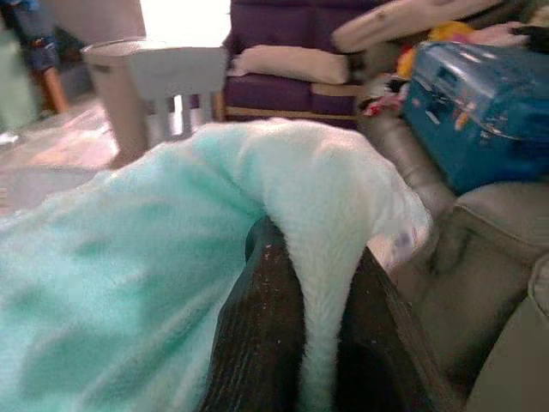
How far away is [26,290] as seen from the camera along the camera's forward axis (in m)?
0.11

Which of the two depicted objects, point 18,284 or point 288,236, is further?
point 18,284

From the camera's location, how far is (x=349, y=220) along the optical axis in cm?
6.6

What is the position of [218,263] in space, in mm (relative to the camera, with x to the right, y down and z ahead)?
(-18, 19, 105)

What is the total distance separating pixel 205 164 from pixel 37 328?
0.220ft

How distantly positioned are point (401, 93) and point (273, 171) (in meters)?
1.36

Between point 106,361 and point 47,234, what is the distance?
0.05 m

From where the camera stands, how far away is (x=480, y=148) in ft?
2.44

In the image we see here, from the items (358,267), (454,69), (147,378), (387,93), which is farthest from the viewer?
(387,93)

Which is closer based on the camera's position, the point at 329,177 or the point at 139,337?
the point at 329,177

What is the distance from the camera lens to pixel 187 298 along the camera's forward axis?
0.326 ft

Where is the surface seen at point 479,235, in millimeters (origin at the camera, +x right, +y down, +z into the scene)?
(385, 66, 673)

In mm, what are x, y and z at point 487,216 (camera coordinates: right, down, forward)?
(389, 29, 651)

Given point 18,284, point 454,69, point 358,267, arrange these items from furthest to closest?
point 454,69
point 18,284
point 358,267

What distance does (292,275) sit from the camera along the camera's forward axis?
0.06 meters

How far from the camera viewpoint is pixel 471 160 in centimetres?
77.2

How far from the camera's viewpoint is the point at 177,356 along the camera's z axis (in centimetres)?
8.8

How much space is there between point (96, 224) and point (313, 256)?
8.4cm

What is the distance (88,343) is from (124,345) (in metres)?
0.01

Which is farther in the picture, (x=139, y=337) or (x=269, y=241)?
(x=139, y=337)

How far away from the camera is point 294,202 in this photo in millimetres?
69

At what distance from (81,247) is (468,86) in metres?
0.91

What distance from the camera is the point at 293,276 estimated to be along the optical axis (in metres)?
0.06
